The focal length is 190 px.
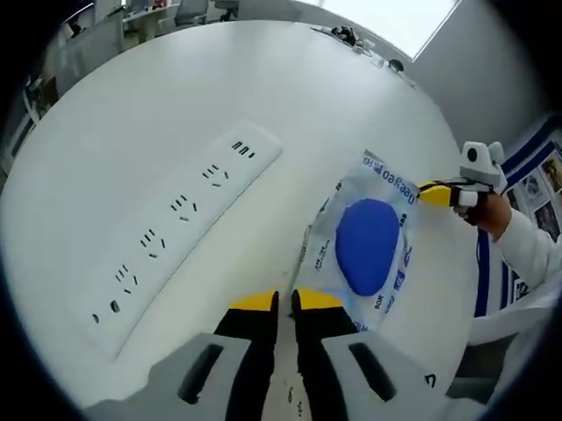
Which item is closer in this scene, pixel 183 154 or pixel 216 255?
pixel 216 255

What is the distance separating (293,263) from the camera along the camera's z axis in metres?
0.154

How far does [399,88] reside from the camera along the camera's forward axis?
0.570 metres

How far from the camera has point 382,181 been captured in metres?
0.209

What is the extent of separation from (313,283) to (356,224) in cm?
7.1

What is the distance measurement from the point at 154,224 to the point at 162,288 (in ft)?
0.177

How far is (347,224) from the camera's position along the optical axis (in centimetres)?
16.9

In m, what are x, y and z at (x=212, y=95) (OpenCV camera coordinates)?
(-0.104, -0.158, 0.207)

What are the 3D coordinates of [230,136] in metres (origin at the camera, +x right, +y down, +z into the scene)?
(-0.062, -0.080, 0.186)

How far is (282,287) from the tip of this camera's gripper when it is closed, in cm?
2.3

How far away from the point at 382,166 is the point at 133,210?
283 millimetres

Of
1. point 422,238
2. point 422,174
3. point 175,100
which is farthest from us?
point 422,174

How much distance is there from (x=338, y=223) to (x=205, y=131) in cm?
17.2

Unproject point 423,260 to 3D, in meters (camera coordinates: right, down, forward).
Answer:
(0.196, 0.074, 0.206)

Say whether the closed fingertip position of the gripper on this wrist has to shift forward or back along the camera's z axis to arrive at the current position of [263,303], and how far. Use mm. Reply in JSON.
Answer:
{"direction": "back", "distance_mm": 25}

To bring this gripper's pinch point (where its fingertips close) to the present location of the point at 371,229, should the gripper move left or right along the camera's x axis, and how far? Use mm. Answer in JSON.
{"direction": "right", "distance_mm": 89}

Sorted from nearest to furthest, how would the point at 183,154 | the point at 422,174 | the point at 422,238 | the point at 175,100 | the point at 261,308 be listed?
the point at 261,308 → the point at 183,154 → the point at 175,100 → the point at 422,238 → the point at 422,174

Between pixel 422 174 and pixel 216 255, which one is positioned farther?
pixel 422 174

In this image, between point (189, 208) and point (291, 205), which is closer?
point (189, 208)

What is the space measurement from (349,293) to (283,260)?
0.067 m

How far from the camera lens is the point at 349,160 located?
22.7 centimetres

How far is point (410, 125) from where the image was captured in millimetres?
384

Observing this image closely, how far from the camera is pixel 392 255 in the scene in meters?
0.173

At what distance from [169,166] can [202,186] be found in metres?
0.044

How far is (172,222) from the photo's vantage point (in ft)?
0.442

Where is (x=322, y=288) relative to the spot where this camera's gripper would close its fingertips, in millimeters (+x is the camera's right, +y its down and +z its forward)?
(32, 15, 16)

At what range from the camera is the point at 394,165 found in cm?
26.4
